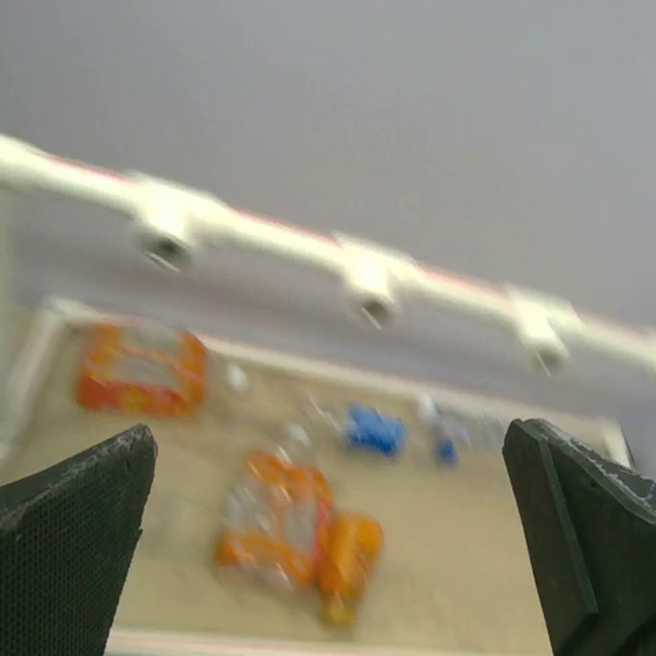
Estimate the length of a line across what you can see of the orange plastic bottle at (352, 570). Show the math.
Actual size ≈ 5.1 cm
Endpoints: (323, 562), (368, 575)
Size in the image = sqrt((368 - 323)^2 + (575 - 562)^2) = 47 px
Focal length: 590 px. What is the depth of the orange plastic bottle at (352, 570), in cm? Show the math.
Depth = focal length * actual size / size in the image = 590 * 5.1 / 47 = 64.0 cm
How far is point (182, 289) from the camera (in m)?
0.75
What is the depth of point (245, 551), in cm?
60.3
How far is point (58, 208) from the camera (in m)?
0.65
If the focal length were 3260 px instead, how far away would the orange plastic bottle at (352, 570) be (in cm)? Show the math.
Depth = focal length * actual size / size in the image = 3260 * 5.1 / 47 = 353.7 cm
